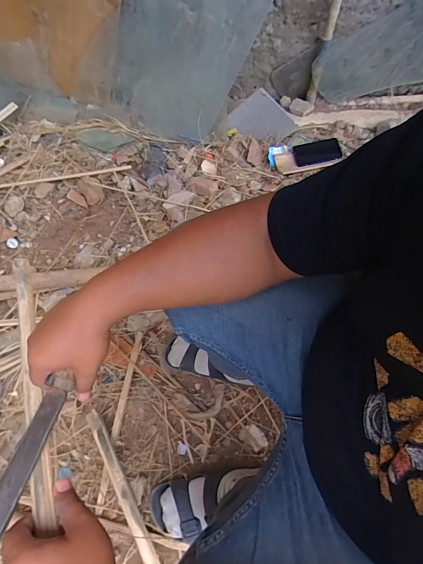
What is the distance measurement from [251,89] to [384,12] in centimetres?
39.5

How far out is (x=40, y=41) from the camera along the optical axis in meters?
0.925

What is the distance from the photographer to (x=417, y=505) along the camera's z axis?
9.22 inches

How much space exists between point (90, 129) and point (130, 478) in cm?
99.3

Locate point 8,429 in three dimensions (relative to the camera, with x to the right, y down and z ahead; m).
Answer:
(-0.436, 0.317, 0.711)

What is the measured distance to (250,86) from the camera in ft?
3.524

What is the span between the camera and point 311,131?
1.059 meters

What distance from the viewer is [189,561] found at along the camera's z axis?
362 mm

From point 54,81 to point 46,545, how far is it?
1.160 metres

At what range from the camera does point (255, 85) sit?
107.3 cm

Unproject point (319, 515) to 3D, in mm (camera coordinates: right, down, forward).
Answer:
(120, 261, 370)

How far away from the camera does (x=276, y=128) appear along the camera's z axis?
3.470ft

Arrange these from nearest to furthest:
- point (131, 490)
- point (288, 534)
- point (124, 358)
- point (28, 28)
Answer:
1. point (288, 534)
2. point (131, 490)
3. point (124, 358)
4. point (28, 28)

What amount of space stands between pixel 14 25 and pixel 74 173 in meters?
0.397

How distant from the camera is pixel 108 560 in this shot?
0.932 feet

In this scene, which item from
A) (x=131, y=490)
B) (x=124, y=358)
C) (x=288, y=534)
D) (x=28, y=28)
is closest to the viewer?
(x=288, y=534)

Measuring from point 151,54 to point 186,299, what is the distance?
86.8 cm

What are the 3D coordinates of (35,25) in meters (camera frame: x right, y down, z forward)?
(-0.475, -0.693, 0.896)

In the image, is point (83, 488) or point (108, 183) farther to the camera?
point (108, 183)

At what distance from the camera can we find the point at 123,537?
0.652 meters

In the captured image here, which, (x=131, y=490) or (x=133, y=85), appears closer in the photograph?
(x=131, y=490)

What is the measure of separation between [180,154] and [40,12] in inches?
19.81

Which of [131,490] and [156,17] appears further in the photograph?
[156,17]
